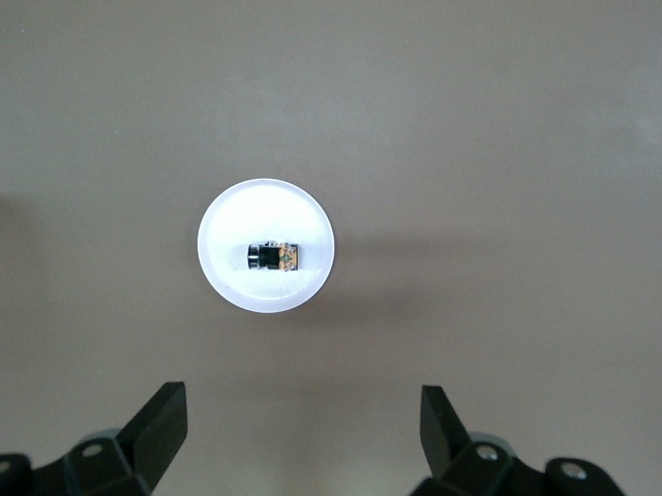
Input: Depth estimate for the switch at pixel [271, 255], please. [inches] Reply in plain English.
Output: 21.0 inches, roughly.
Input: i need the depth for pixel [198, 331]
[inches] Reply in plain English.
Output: Somewhere near 22.8 inches.
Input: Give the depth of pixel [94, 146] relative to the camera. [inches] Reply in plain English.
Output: Maybe 20.9 inches.
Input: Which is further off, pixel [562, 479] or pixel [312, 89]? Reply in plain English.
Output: Looks like pixel [312, 89].
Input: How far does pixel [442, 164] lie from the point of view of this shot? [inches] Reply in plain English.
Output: 21.4 inches or so.
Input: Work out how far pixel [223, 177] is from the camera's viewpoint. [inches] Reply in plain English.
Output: I'd estimate 21.3 inches.
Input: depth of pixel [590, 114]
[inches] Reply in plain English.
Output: Somewhere near 21.1 inches.
